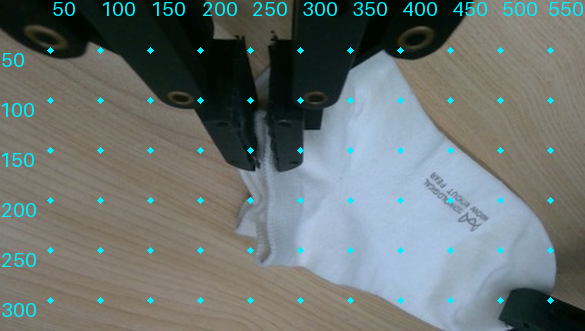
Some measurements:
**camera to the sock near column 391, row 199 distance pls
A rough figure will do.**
122 mm.

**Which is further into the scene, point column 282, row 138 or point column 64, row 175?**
Point column 64, row 175.

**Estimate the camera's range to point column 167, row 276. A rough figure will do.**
151 mm.

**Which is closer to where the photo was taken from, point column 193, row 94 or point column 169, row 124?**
Point column 193, row 94.

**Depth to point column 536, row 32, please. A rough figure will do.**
116 mm.

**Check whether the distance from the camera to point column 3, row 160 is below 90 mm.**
No.

